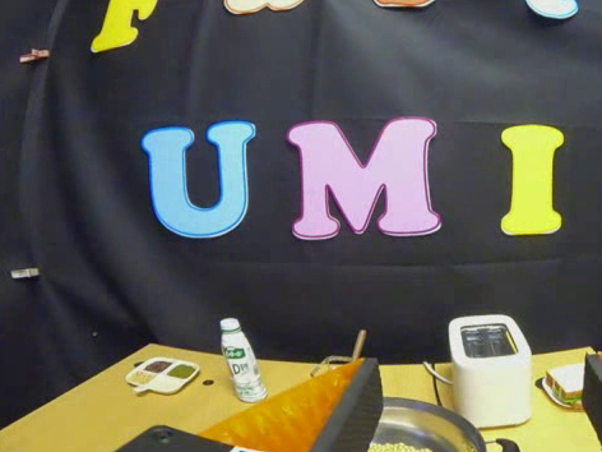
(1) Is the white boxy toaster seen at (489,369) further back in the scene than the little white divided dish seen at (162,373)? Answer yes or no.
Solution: no
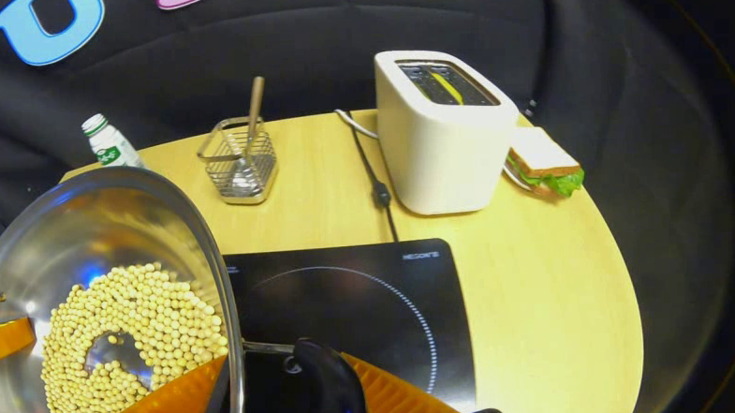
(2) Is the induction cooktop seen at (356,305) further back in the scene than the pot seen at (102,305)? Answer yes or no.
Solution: yes
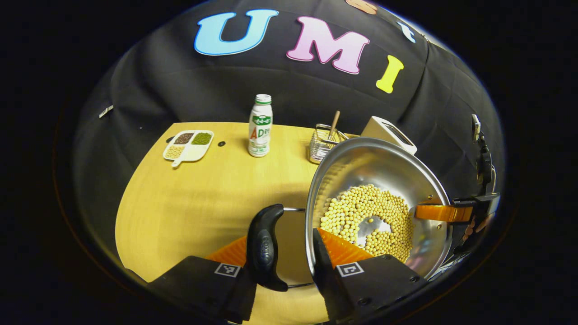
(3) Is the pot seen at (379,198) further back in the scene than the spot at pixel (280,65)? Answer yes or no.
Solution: no
